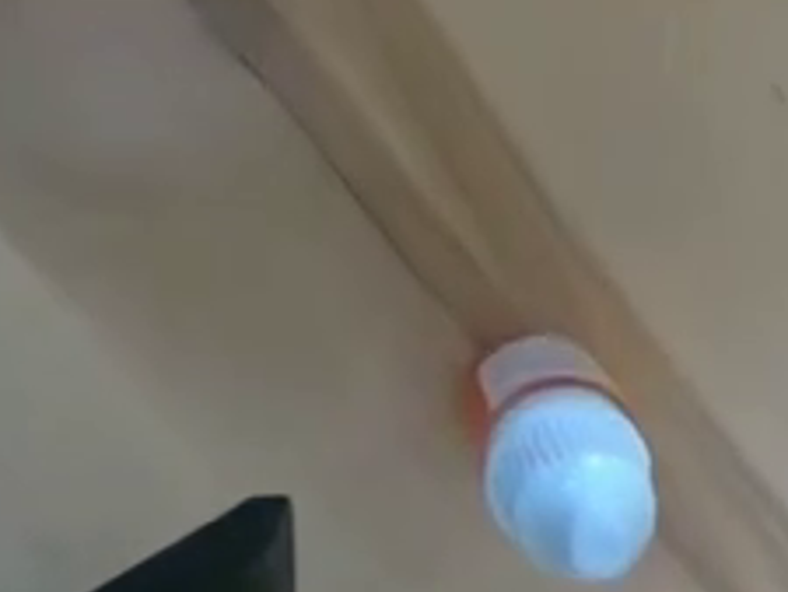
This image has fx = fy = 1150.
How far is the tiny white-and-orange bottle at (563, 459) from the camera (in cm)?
12.1
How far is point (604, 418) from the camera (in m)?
0.119
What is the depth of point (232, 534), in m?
0.096
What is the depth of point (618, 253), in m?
0.147
